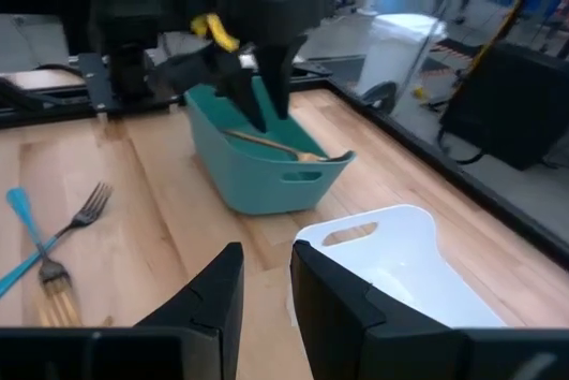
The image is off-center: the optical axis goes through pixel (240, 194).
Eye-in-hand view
The blue handle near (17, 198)'s position minus the fingertip position, in camera axes x right, y forward, z up, units of centimetres: what is it?
[-24.7, 26.4, 1.4]
